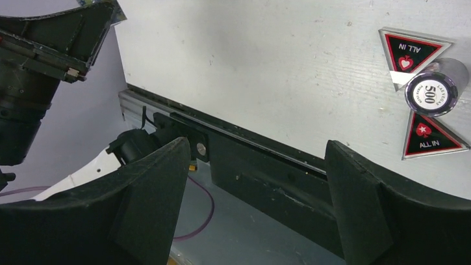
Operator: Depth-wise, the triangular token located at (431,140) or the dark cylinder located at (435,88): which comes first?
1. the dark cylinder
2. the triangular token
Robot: 1.
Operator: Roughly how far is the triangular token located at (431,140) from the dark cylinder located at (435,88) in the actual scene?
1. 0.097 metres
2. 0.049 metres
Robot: 1.
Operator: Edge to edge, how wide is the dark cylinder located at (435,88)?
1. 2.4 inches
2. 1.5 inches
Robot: 2.
